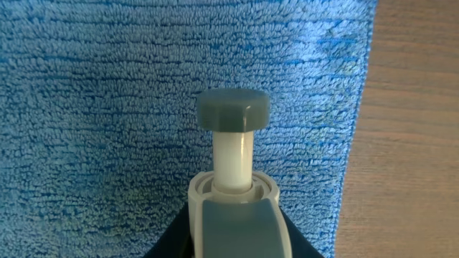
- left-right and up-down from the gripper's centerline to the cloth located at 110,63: 5.1cm left, 5.6cm up
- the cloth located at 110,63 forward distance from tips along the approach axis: 2.8cm
